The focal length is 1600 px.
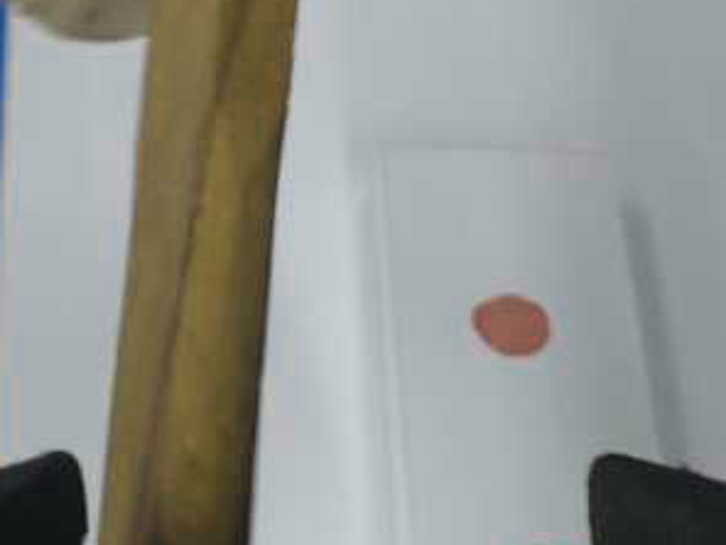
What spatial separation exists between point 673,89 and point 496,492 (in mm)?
140

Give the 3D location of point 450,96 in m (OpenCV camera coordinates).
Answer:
(0.021, -0.043, 0.394)

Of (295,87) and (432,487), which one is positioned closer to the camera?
(432,487)

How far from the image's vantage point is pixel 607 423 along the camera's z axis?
1.057 feet

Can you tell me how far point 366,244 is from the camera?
1.168ft

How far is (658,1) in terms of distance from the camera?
423mm

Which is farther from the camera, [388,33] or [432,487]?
[388,33]

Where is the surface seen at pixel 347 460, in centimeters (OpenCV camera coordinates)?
(-0.3, 3.9, 33.0)

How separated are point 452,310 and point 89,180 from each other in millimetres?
92

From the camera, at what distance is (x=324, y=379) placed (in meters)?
0.341

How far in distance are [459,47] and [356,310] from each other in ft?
0.286

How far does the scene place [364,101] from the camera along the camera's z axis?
390 mm

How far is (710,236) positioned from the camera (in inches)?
14.95

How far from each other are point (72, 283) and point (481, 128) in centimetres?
10.8

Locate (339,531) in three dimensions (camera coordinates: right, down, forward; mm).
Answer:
(-5, 52, 321)

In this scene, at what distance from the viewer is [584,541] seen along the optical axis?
30.6 centimetres

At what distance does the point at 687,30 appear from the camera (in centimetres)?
41.7

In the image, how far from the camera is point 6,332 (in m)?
0.339

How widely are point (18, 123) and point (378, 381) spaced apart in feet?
0.355

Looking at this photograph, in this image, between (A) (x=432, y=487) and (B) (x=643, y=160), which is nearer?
(A) (x=432, y=487)

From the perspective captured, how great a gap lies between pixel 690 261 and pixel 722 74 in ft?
0.201
